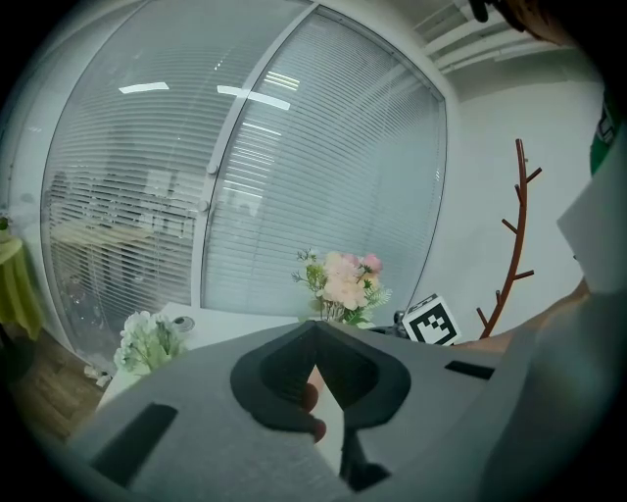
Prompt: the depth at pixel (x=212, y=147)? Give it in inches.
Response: 13 inches

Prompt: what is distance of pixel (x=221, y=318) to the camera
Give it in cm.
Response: 41 centimetres

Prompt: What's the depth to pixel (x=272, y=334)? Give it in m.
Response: 0.08 metres

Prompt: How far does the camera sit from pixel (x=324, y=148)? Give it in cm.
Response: 45 centimetres

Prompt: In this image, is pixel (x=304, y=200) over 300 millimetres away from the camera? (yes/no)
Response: yes

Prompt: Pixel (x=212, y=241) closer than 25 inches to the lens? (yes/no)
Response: yes

